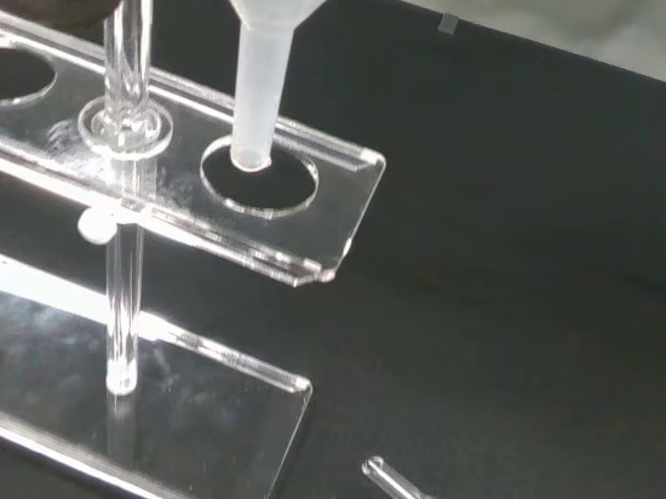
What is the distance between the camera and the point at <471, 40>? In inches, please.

30.6 in

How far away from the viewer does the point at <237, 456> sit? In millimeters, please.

402 mm

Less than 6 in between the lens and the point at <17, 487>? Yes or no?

no

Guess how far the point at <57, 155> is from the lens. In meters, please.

0.267 m

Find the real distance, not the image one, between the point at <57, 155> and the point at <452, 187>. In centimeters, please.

39.0 cm

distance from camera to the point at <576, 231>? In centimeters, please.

59.7 cm

